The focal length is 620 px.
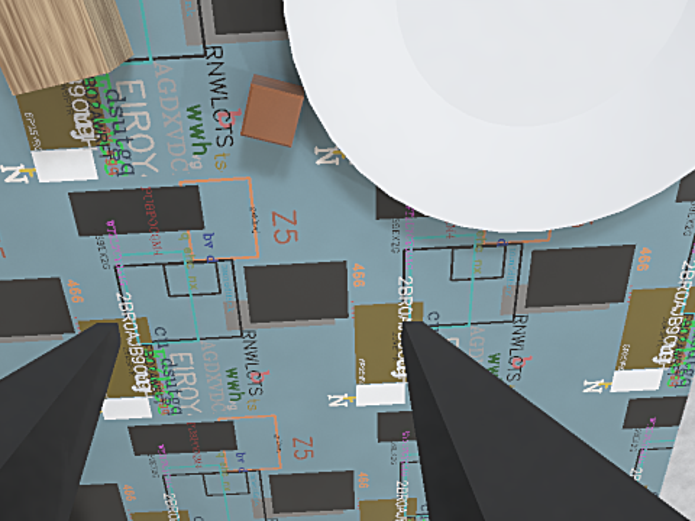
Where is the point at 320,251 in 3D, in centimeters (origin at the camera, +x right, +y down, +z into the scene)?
(-1.5, -0.5, 34.0)

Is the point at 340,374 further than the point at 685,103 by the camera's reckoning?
Yes

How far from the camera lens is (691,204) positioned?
342 millimetres

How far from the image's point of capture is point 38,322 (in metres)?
0.349

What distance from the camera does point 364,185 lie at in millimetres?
324

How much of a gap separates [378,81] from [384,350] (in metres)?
0.161

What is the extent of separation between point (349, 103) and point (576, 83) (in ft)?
0.361

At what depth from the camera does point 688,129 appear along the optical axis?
0.306 meters

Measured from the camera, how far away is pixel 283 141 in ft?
0.935

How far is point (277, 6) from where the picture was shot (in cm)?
28.1

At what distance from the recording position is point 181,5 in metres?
0.277

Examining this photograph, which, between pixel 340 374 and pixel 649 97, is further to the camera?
pixel 340 374

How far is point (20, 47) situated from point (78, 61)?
0.074ft

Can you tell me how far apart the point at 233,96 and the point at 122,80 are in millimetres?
53

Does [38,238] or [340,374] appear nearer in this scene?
[38,238]

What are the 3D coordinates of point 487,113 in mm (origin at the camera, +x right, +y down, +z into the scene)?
(68, -71, 307)

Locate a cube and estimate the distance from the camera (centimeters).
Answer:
(272, 110), 27.8 centimeters

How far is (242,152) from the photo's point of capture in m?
0.311
